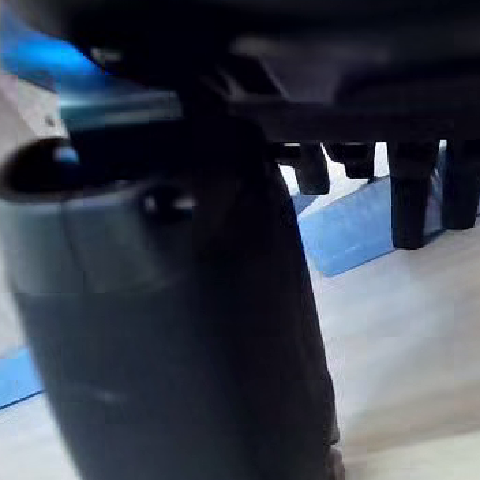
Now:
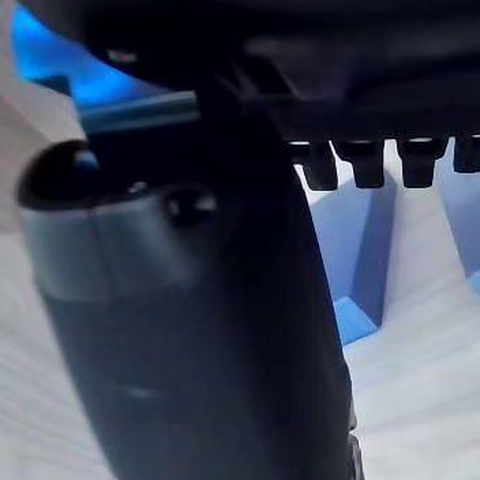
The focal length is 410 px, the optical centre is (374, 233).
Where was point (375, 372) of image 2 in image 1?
hidden
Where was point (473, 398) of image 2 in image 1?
hidden
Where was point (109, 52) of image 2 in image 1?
on the gripper
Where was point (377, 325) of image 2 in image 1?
hidden
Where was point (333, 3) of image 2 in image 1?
on the gripper
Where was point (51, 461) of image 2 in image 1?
out of view
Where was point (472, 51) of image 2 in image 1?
on the gripper
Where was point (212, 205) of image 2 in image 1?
on the gripper
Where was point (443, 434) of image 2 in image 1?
hidden
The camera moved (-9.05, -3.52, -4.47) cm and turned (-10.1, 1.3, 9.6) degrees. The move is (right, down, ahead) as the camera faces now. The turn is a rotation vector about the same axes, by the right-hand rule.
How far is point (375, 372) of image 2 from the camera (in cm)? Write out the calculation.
Match in image 1: hidden, so can't triangulate
Depth by eye ≈ 24.0 cm
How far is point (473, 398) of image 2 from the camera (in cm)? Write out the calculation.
Match in image 1: hidden, so can't triangulate
Depth by eye ≈ 18.8 cm
